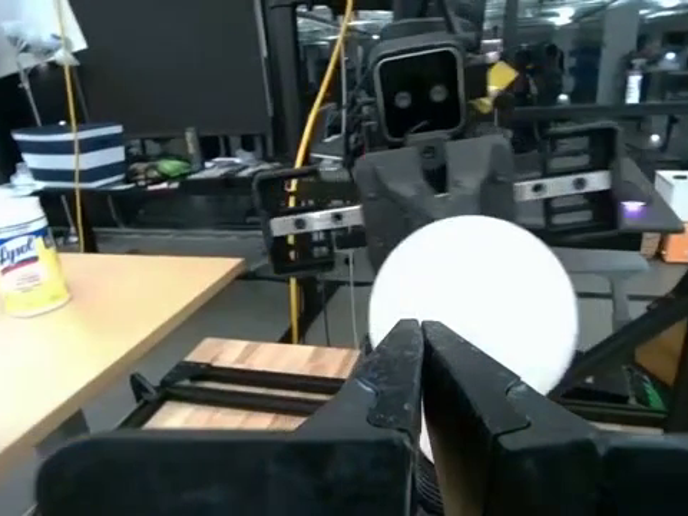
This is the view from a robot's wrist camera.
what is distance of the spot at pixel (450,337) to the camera about 91 millimeters
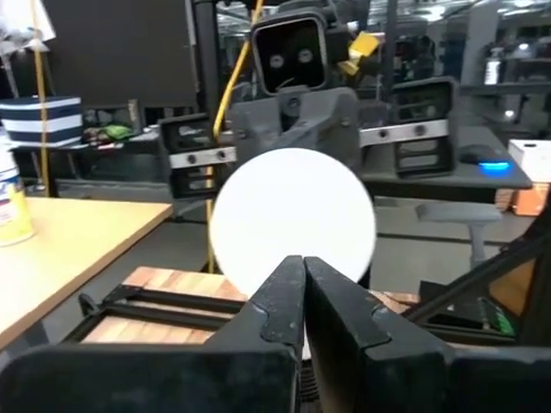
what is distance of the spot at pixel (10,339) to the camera about 585 millimeters
